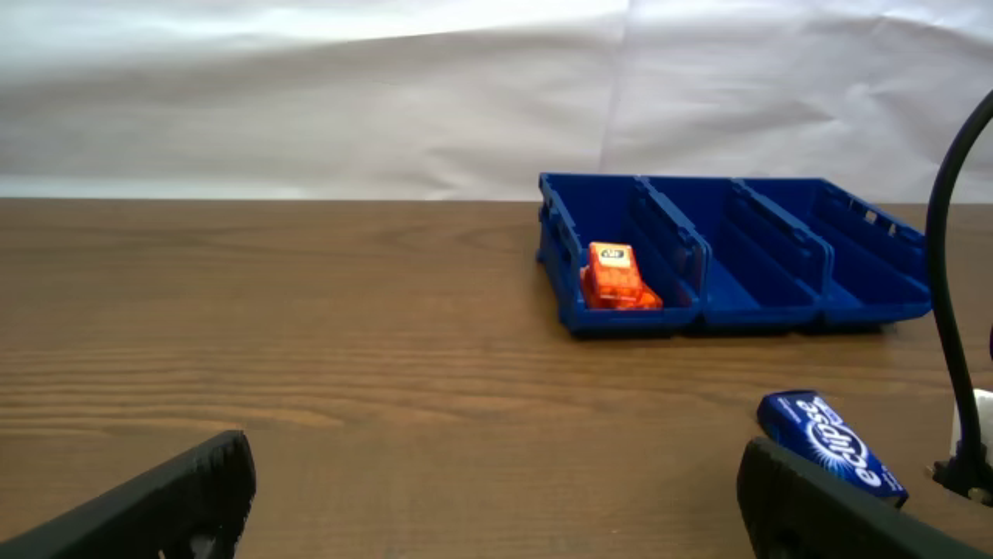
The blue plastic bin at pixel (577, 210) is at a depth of 490 mm.
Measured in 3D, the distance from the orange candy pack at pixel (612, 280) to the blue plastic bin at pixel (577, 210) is 122 mm.
